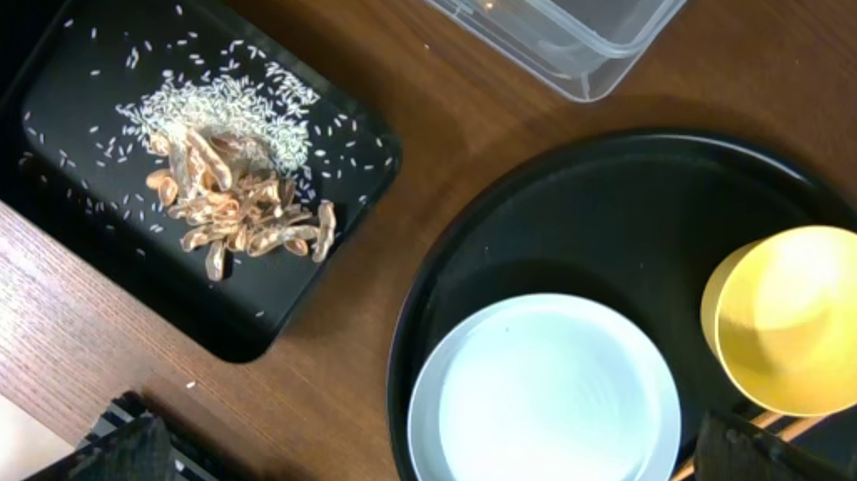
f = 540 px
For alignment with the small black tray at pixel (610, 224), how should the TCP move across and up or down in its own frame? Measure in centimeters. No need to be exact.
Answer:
right by 12 centimeters, down by 8 centimeters
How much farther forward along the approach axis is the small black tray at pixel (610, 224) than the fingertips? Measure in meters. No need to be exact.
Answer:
0.28 meters
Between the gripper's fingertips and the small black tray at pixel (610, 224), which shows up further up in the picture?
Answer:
the small black tray at pixel (610, 224)
